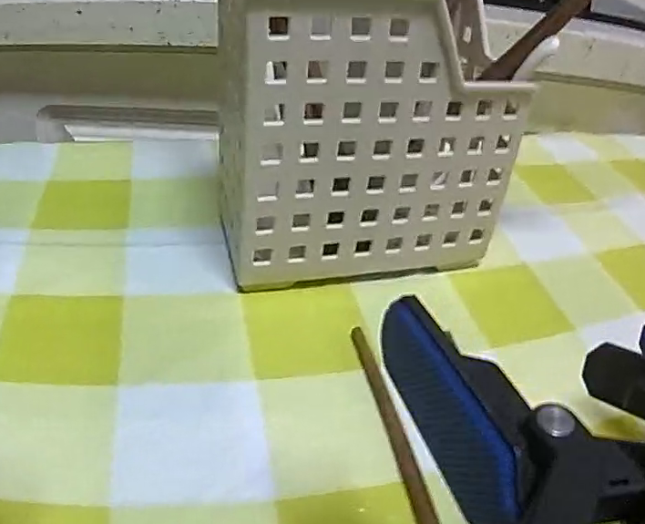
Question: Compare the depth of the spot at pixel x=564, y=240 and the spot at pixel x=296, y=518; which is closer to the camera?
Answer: spot at pixel x=296, y=518

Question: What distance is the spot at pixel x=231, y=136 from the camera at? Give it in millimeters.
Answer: 249

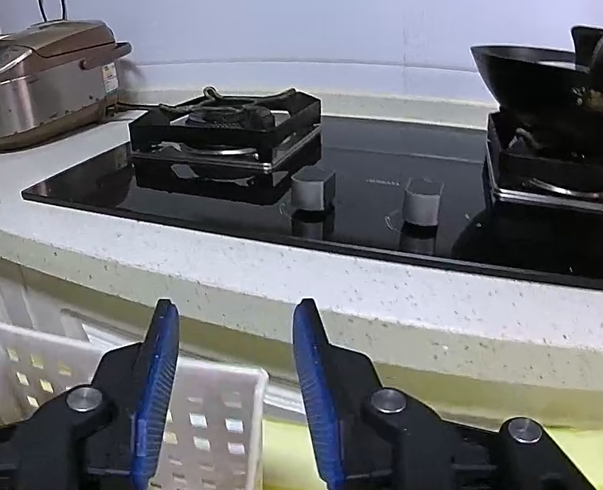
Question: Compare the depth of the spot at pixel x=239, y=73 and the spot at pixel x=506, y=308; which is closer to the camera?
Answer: spot at pixel x=506, y=308

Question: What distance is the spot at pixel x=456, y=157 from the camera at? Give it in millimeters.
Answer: 575

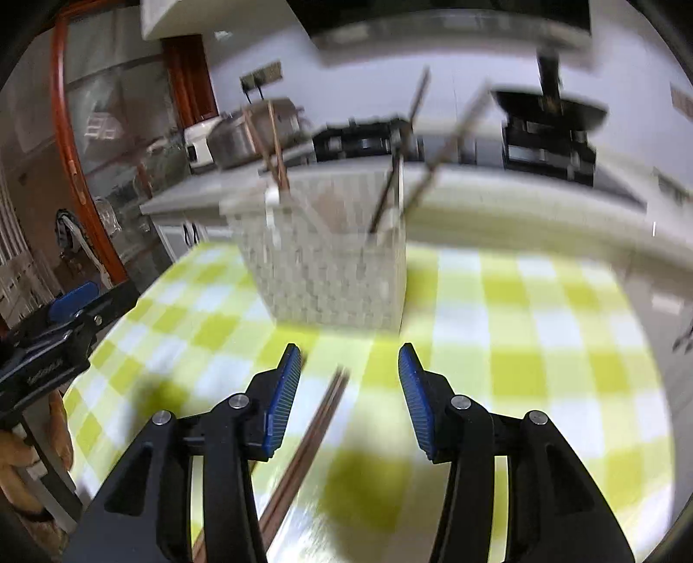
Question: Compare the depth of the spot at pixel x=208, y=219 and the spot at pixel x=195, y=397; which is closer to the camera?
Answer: spot at pixel x=195, y=397

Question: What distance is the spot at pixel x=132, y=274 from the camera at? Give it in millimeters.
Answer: 1023

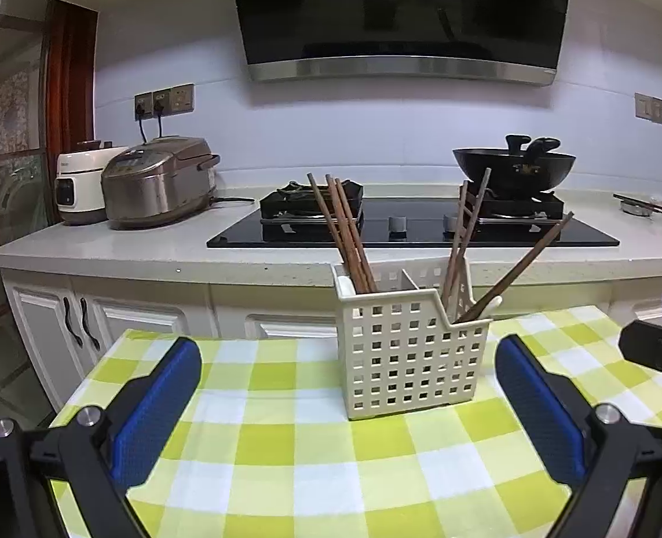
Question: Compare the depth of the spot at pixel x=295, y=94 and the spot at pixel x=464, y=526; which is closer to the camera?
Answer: spot at pixel x=464, y=526

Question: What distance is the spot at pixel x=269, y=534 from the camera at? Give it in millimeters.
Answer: 221

